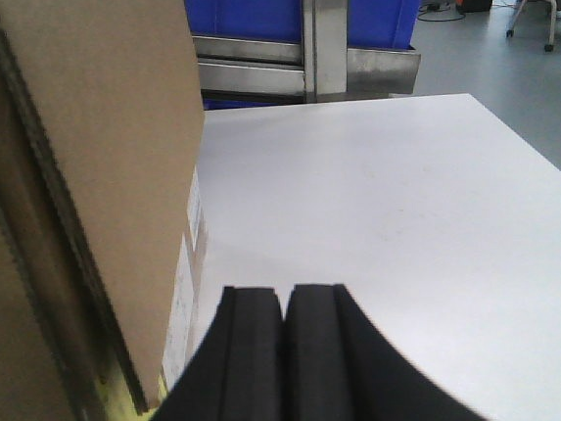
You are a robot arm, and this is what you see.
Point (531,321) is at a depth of 36cm.
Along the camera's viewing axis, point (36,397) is 15cm out.
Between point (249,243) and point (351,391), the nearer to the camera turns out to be point (351,391).
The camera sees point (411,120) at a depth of 66cm.
